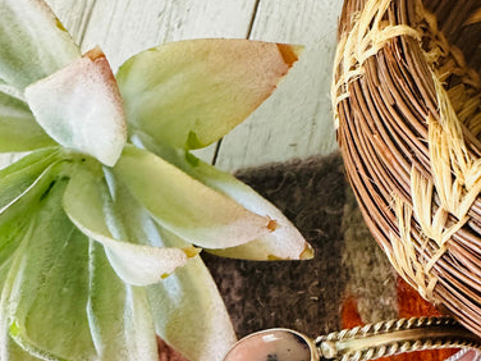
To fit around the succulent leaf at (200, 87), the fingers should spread 0.7 inches.
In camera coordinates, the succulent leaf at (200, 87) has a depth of 9.3 inches.
